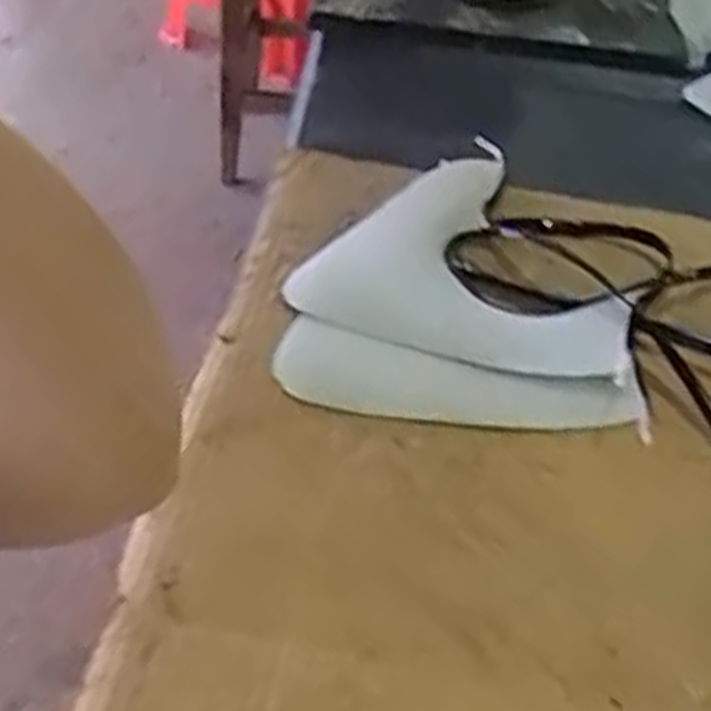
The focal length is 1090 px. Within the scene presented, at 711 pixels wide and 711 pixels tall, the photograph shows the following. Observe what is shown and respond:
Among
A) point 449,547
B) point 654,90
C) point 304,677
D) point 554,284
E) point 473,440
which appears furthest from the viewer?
point 654,90

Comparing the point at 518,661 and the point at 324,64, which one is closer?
the point at 518,661

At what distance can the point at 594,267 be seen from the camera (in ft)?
1.822

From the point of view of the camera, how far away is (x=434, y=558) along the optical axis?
42.9 cm

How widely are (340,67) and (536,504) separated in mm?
406

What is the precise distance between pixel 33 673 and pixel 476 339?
0.888 meters

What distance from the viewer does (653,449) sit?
1.595 feet

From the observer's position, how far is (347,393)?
19.55 inches

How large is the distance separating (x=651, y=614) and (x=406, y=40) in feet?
1.567

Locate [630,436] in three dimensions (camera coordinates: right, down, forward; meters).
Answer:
(0.125, 0.037, 0.490)

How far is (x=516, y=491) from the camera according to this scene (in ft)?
1.497

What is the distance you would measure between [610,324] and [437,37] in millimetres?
331

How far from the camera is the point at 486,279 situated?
570mm

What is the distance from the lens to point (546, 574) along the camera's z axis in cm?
42.5

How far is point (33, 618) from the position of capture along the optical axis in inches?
48.90

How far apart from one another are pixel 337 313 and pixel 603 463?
0.146 metres

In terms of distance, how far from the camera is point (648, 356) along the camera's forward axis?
1.727 ft

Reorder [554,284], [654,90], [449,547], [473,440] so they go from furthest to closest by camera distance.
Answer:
1. [654,90]
2. [554,284]
3. [473,440]
4. [449,547]

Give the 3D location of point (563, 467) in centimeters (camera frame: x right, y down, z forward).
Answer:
(9.1, 4.9, 47.2)

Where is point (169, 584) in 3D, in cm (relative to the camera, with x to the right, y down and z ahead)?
(-6.9, 8.6, 41.3)

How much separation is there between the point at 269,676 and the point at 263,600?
0.104 feet

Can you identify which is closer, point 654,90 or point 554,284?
point 554,284

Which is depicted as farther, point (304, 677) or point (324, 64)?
point (324, 64)
